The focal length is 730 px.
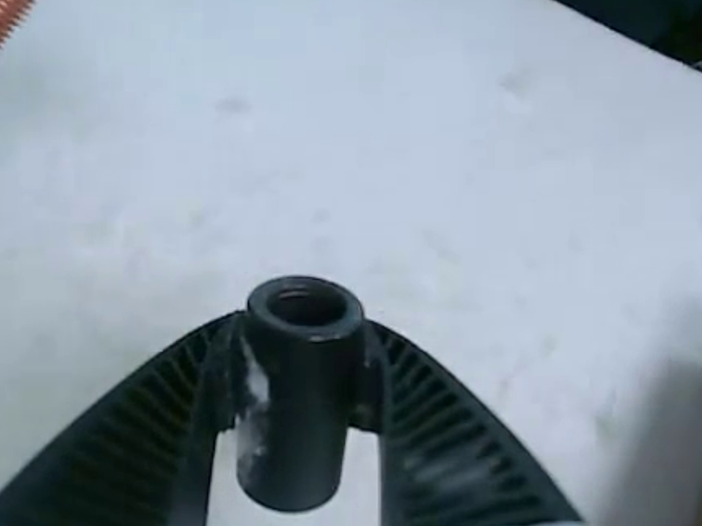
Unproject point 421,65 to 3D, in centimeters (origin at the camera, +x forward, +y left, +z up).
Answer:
(37.9, -3.6, 10.3)

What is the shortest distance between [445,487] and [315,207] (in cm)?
20.9

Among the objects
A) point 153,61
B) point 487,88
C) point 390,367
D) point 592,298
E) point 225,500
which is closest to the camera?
point 390,367

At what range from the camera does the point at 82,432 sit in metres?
0.100

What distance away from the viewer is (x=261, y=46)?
1.181 ft

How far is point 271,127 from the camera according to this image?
1.052ft

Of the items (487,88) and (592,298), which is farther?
(487,88)

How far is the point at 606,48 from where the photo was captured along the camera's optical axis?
0.433 m

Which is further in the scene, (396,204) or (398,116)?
(398,116)

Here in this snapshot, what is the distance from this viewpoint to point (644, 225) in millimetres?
332

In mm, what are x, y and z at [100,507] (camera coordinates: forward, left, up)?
(87, 29, -29)

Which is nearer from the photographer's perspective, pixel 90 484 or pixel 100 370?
pixel 90 484

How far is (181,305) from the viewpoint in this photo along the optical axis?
249 millimetres

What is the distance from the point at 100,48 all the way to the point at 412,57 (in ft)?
0.515

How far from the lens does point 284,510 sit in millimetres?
130

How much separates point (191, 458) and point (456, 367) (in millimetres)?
169

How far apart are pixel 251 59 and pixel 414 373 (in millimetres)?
269

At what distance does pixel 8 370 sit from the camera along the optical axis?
221mm

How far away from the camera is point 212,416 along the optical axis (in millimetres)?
117

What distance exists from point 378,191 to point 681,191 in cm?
15.2

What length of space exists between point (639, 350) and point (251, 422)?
7.96 inches

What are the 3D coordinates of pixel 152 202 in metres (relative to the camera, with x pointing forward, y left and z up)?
(0.277, 0.076, 0.023)

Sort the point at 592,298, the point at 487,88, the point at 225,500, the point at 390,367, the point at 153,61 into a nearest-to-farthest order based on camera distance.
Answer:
the point at 390,367 → the point at 225,500 → the point at 592,298 → the point at 153,61 → the point at 487,88
